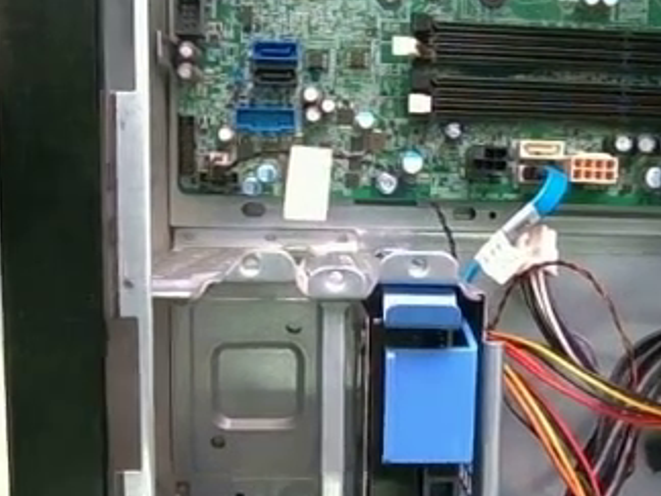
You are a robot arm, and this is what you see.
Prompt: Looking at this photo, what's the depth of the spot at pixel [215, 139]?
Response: ~31.4 centimeters

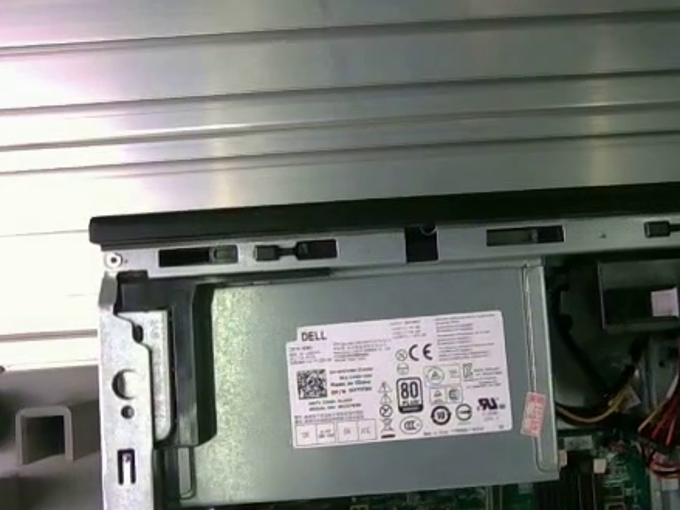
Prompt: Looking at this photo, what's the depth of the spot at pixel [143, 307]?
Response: ~20.9 centimeters

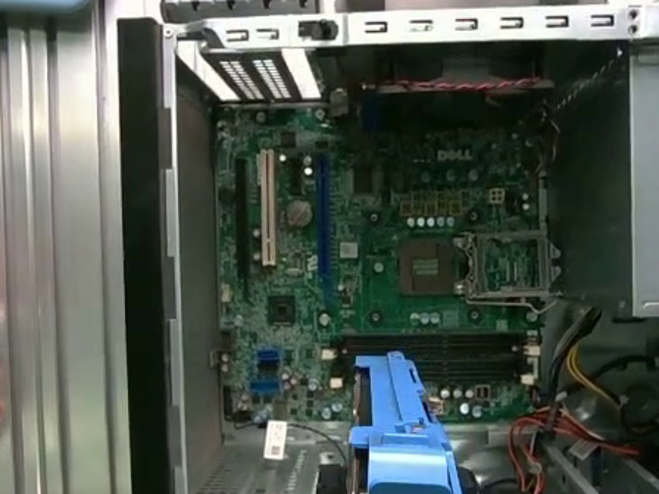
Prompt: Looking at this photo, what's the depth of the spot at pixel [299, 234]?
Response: ~44.5 centimeters

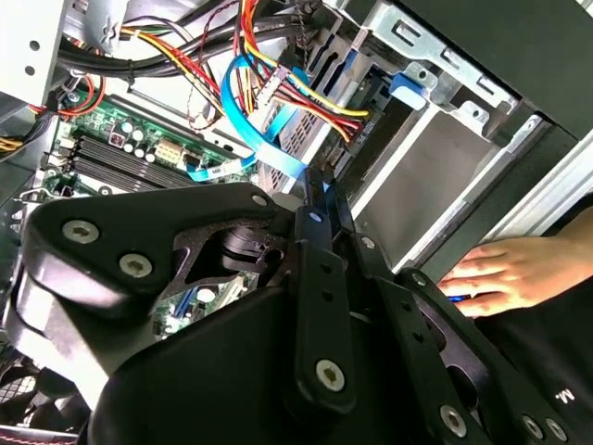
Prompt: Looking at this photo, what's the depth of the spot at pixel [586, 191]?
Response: ~42.0 centimeters

